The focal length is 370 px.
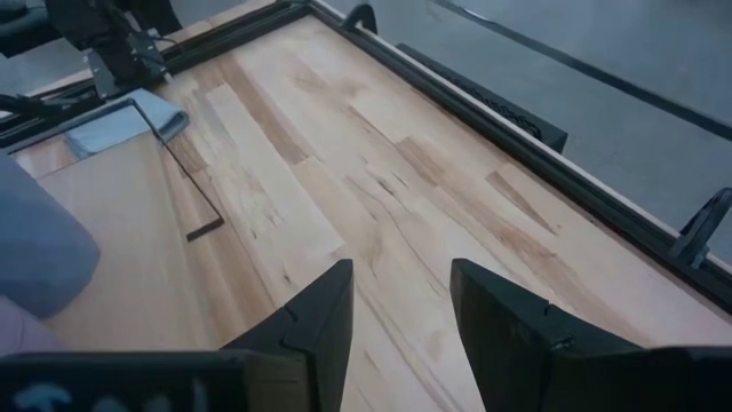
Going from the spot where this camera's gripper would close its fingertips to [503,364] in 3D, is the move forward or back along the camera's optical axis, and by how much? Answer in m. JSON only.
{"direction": "back", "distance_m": 0.036}

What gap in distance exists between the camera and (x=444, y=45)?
2252 millimetres

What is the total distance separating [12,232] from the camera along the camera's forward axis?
0.193 meters

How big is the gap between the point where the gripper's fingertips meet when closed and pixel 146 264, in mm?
209

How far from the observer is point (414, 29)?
2.419 meters

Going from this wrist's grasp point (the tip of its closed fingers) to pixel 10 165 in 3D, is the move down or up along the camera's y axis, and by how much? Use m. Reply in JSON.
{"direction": "up", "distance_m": 0.043}

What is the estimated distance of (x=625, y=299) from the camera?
33.3 cm

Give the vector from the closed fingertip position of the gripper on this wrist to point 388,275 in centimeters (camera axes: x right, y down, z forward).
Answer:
(1.1, 5.0, 27.3)

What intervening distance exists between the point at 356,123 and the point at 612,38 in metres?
2.225

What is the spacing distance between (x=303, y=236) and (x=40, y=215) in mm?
245

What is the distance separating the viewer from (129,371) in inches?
1.38

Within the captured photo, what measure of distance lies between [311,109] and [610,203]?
1.354 ft

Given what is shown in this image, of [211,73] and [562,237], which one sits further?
[211,73]

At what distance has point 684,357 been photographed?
0.118ft

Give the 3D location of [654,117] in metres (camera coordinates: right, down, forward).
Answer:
(1.299, -0.411, 1.657)

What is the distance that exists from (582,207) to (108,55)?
2.501 feet

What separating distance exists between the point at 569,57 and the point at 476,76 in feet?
1.675

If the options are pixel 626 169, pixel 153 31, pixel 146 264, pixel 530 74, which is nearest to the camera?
pixel 146 264

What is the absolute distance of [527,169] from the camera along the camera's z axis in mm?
439

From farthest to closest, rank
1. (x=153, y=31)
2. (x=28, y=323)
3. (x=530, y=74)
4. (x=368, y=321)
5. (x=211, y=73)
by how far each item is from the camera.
1. (x=530, y=74)
2. (x=153, y=31)
3. (x=211, y=73)
4. (x=368, y=321)
5. (x=28, y=323)

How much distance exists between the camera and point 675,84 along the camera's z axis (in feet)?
5.796

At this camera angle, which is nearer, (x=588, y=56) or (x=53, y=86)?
(x=53, y=86)

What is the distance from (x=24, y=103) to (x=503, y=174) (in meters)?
0.758

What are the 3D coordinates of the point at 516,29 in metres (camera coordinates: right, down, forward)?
(0.910, -1.092, 2.246)

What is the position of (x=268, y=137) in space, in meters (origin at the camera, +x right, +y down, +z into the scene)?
(-0.145, -0.103, 0.544)

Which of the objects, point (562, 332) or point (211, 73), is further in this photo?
point (211, 73)

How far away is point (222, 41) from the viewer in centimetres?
71.8
